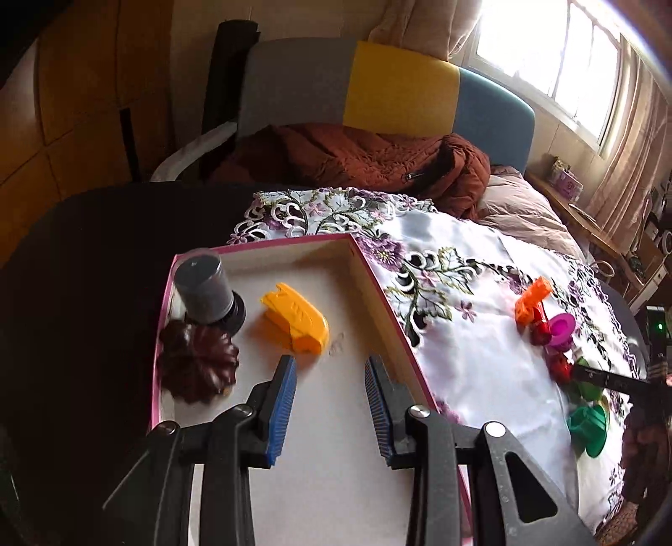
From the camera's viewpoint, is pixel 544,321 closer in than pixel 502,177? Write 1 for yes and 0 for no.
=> 1
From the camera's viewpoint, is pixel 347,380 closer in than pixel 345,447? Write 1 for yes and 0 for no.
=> 0
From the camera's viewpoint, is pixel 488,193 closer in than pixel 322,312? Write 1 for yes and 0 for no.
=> 0
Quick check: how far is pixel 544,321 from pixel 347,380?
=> 10.8 inches
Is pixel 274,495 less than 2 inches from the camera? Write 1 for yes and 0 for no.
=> 0
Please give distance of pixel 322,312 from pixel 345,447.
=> 4.7 inches
